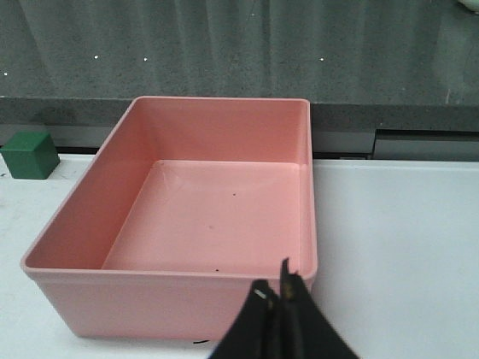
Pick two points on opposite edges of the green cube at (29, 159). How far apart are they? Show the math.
True span: about 6.7 cm
Endpoints: (29, 132), (29, 179)
Span in pixels = 179 - 132 = 47 px
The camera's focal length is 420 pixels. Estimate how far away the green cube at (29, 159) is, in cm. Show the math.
Depth = focal length * true span / span in pixels = 420 * 6.7 / 47 = 59.9 cm
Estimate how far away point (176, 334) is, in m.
0.390
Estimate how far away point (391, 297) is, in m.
0.439
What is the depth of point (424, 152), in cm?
64.0
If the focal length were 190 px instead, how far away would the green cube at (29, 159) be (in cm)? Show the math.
Depth = focal length * true span / span in pixels = 190 * 6.7 / 47 = 27.1 cm
